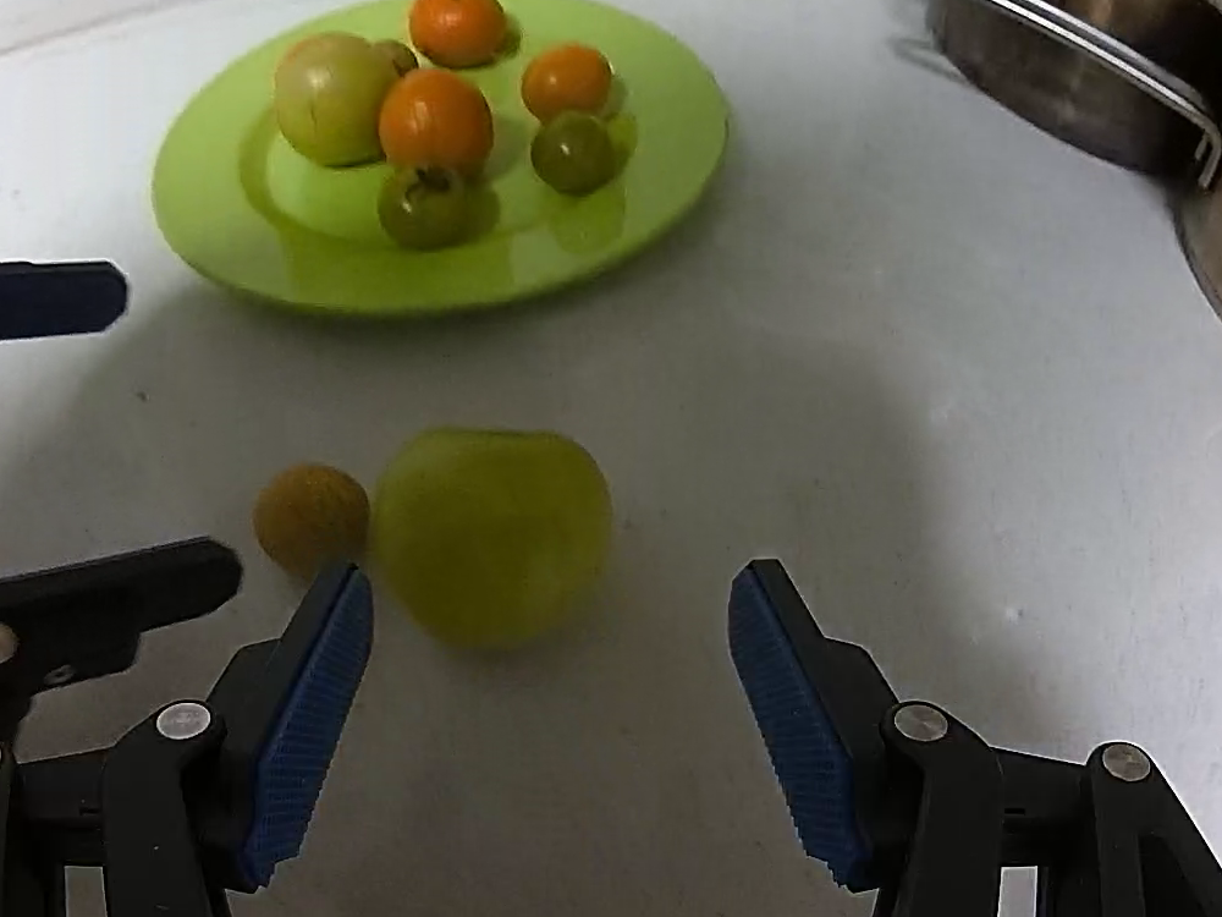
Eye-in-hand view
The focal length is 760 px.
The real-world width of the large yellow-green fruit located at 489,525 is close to 48 millimeters.
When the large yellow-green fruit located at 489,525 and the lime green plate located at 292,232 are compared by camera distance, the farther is the lime green plate.
